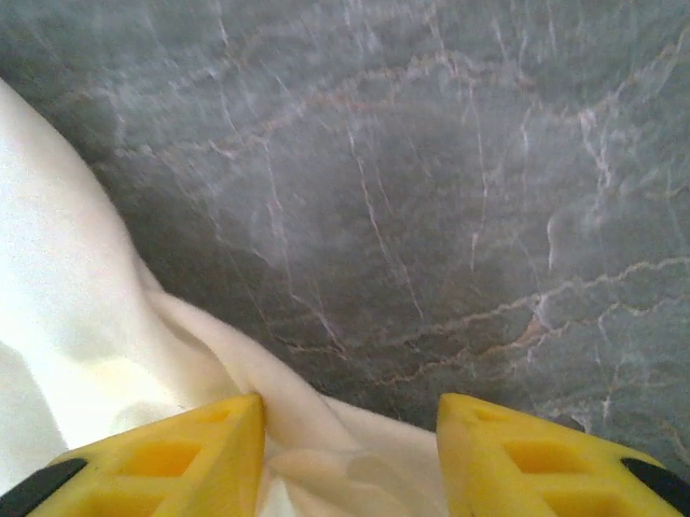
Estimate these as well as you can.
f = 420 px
Give the 3D distance separating the point at (654, 439) and the point at (581, 135). (in centimetres) Just the number.
8.0
How far is the point at (328, 170) away from the point at (13, 240)? (in centimetres) Just the number.
7.4
Has the point at (13, 240) got more than 20 cm of space between it and the camera? Return a boolean.
False
